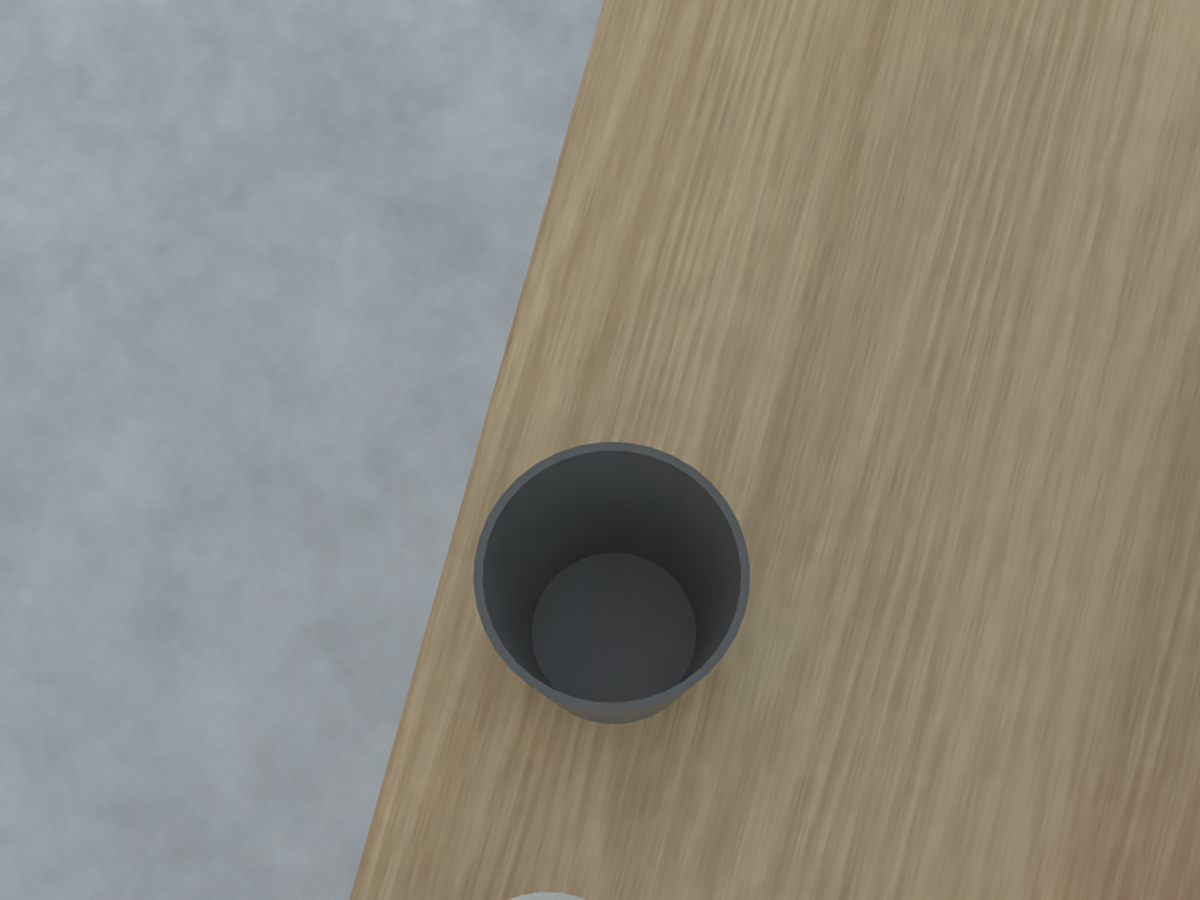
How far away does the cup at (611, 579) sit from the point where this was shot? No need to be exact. 1.4 metres.
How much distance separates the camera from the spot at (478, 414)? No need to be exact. 2.2 metres.
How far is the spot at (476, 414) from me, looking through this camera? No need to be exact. 2.2 metres.
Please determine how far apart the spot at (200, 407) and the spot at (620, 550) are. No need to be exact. 0.8 metres.
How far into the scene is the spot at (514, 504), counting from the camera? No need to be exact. 1.3 metres.
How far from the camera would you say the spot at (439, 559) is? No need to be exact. 2.1 metres.
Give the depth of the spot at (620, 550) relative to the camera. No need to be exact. 1.4 metres.
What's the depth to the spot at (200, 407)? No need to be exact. 2.2 metres.
